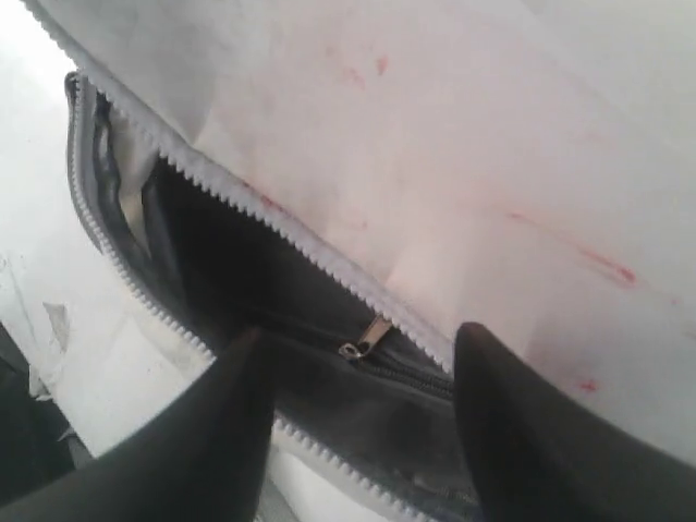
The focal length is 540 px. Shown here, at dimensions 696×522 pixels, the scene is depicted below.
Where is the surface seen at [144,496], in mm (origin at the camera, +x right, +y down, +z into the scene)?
(-23, 27, 63)

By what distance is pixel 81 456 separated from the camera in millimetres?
352

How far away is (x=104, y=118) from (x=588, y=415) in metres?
0.205

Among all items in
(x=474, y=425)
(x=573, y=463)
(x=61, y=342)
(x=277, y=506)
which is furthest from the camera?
(x=61, y=342)

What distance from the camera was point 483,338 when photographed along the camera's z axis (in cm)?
10.7

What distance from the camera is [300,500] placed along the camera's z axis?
0.263 m

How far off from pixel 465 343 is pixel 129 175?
15.9cm

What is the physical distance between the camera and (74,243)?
0.396 metres

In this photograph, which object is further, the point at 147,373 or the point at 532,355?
the point at 147,373

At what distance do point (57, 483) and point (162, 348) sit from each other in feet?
0.900

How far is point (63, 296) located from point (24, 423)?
9.0 centimetres

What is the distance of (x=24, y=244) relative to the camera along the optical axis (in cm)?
42.5

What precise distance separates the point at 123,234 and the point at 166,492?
15.7 centimetres

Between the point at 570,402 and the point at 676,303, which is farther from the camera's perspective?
the point at 676,303

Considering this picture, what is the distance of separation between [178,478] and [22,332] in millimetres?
400

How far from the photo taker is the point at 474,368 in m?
0.101

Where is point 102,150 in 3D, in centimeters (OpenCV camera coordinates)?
(-9.7, -4.4, 21.3)

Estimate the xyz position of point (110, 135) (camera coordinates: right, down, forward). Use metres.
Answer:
(-0.096, -0.051, 0.216)

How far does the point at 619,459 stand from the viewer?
68 mm

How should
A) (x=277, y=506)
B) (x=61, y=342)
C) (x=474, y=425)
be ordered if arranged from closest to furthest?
(x=474, y=425) → (x=277, y=506) → (x=61, y=342)

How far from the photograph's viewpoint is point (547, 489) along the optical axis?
68 mm

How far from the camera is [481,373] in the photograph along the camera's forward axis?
0.097m

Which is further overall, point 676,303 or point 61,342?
point 61,342
